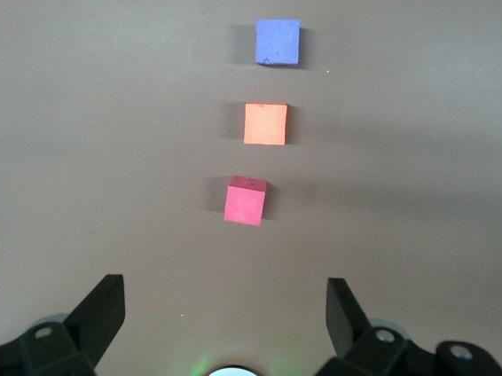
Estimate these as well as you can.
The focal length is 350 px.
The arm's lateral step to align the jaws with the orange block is 3.6 cm right.
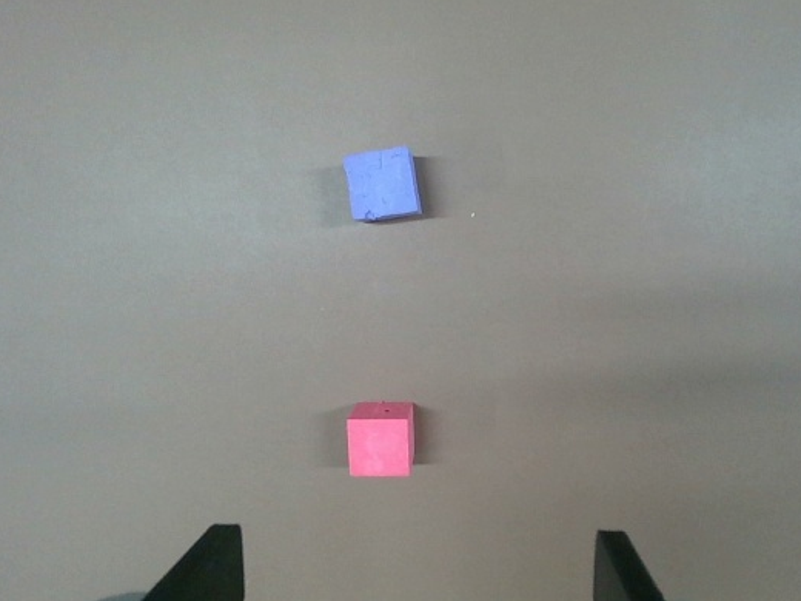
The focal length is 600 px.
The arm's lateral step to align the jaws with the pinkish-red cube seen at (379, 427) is 6.8 cm left.
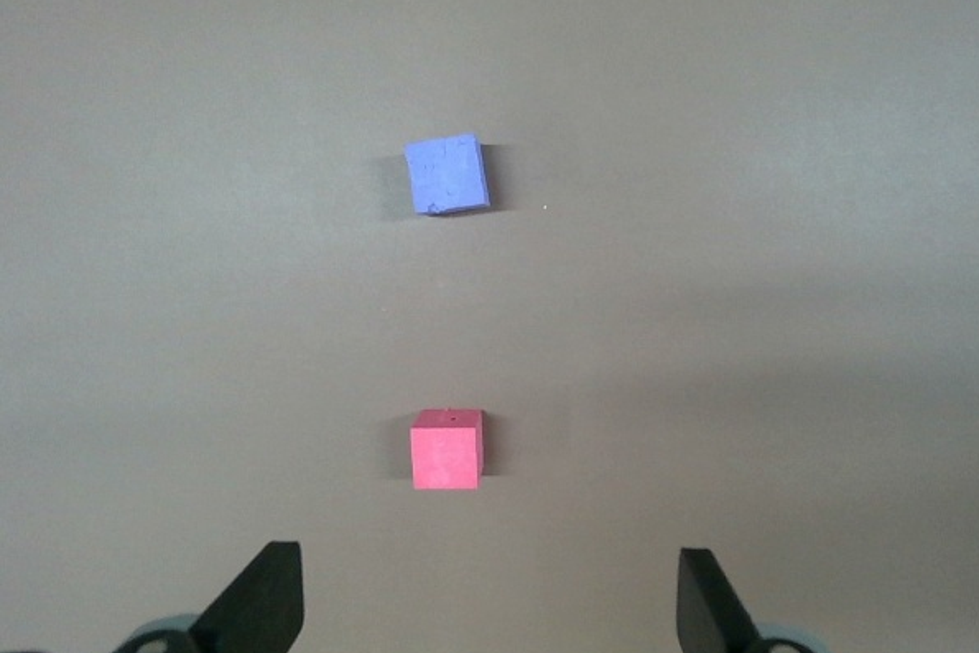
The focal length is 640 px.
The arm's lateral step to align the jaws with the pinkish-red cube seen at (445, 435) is 7.0 cm left.
